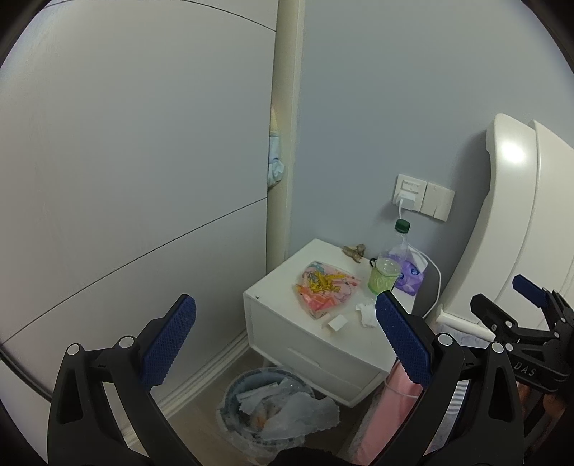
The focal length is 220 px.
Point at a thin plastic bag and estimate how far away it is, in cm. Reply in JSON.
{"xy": [323, 287], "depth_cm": 48.7}
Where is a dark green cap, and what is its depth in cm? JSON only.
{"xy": [401, 225], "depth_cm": 39.9}
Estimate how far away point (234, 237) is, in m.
0.623
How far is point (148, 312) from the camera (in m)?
0.426
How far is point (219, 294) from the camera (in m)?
0.645
